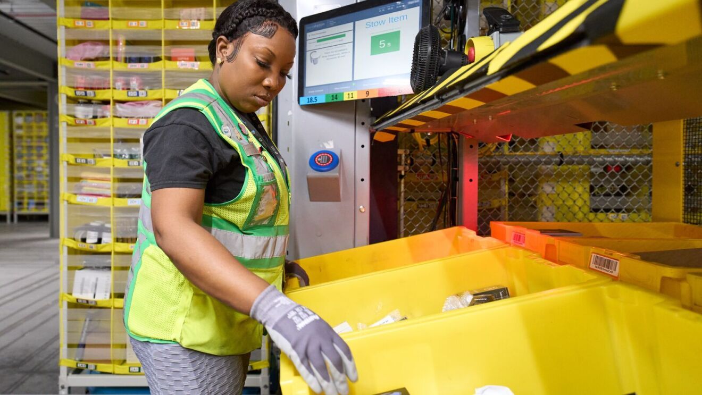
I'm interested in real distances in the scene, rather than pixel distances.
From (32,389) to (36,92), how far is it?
11272mm

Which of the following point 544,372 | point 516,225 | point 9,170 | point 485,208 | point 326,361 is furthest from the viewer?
point 9,170

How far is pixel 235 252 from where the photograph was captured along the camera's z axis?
1.06 metres

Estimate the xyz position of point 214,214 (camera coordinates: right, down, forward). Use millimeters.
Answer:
(-345, 43, 1029)

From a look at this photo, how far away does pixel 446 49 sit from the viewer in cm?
139

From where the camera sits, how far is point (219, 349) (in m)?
1.09

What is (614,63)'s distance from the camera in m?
0.59

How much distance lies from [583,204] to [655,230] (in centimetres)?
210

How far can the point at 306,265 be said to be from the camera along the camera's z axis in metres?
1.82

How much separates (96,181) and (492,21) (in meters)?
2.49

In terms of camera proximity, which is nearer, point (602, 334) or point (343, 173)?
point (602, 334)

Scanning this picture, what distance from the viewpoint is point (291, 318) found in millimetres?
746

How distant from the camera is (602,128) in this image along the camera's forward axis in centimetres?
338

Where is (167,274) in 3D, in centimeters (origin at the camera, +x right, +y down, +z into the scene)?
(-47, 20, 104)

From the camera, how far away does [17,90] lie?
34.3 feet

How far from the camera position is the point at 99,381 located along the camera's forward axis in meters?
2.55

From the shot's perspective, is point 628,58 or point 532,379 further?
point 532,379

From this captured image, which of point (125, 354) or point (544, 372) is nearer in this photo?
point (544, 372)

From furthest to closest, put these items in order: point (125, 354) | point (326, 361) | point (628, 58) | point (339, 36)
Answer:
point (125, 354)
point (339, 36)
point (326, 361)
point (628, 58)

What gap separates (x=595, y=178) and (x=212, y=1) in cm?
345

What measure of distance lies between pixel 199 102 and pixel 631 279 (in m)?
1.12

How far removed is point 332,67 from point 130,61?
1370 mm

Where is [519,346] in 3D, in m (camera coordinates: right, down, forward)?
(0.38, 0.34, 0.93)
